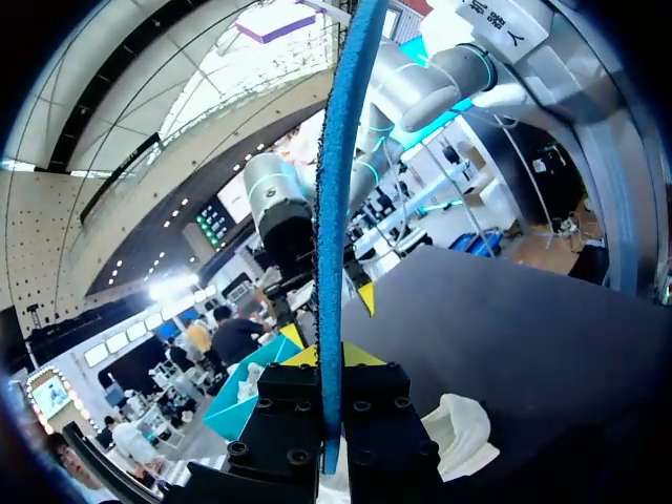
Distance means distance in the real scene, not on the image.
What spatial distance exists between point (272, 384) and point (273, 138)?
23.997 feet

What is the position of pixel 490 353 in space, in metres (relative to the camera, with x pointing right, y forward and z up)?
(0.267, 0.284, -0.164)

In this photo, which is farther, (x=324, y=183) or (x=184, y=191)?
(x=184, y=191)

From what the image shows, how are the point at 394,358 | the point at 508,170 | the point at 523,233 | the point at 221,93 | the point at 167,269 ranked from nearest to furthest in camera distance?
1. the point at 394,358
2. the point at 508,170
3. the point at 523,233
4. the point at 221,93
5. the point at 167,269

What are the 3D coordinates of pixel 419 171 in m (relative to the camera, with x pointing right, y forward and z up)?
(1.809, 4.219, 1.814)

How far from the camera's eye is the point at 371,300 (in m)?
0.25

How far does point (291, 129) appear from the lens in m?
6.04

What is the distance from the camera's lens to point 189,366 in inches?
146.69

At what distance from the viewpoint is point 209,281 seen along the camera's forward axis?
21.991 feet

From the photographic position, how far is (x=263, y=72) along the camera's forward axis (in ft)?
13.41

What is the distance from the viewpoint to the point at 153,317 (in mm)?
4811

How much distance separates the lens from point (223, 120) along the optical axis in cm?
469.8

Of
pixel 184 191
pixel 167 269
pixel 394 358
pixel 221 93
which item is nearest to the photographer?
pixel 394 358

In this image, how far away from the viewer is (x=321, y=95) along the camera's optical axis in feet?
17.29

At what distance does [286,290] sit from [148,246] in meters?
7.93

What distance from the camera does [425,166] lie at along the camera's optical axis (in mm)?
3859

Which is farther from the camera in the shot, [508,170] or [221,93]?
[221,93]

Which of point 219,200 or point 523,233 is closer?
point 523,233

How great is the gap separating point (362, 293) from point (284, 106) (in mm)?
6637

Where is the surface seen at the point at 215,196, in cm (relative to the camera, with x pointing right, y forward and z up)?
(-393.0, 646.0, 201.1)

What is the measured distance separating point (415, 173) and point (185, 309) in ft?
24.29

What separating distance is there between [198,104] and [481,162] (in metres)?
6.40

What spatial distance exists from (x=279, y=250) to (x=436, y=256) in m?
0.70
